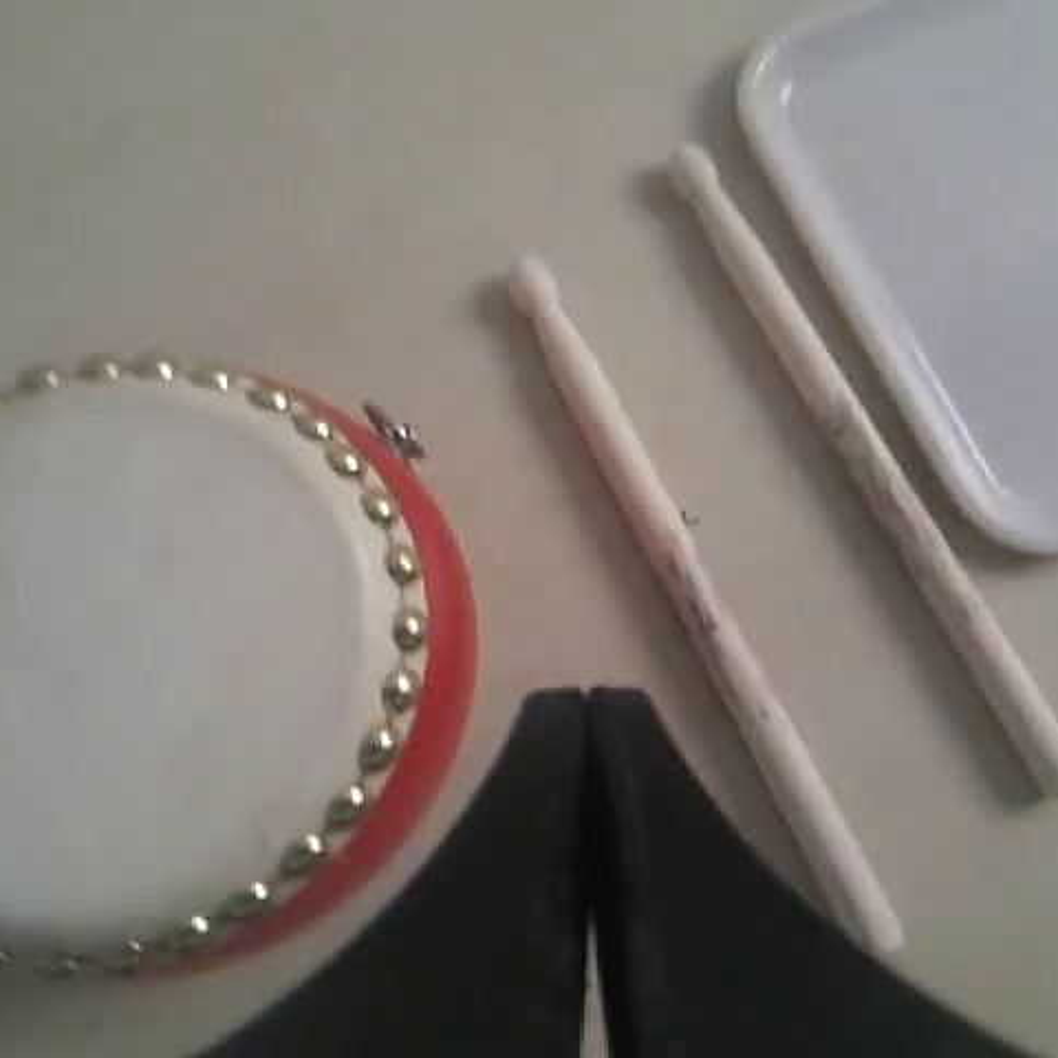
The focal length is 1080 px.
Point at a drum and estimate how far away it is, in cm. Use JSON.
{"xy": [175, 629], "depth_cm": 20.5}
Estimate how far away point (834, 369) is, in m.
0.335
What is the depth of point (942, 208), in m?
0.356
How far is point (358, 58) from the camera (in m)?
0.363
